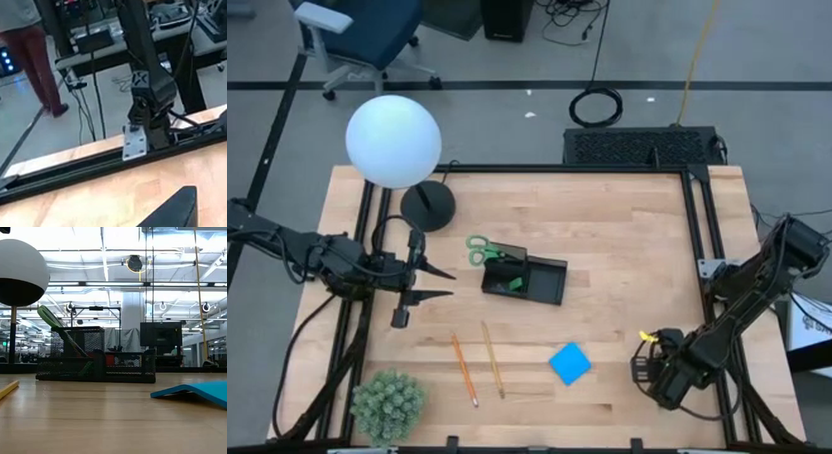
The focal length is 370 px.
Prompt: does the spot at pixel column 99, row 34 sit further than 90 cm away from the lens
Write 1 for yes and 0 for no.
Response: 1

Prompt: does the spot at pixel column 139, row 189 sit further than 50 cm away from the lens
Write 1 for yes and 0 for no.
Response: 1

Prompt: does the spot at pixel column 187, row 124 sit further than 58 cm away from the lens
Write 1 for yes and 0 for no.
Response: 1

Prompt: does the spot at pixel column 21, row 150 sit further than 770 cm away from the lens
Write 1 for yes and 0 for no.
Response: 0

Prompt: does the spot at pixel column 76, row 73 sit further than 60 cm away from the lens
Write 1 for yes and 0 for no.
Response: 1

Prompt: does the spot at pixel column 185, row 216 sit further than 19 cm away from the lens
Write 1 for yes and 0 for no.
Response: 0

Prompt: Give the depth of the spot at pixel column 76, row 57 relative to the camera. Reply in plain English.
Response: From where the picture was taken, the spot at pixel column 76, row 57 is about 121.6 cm away.

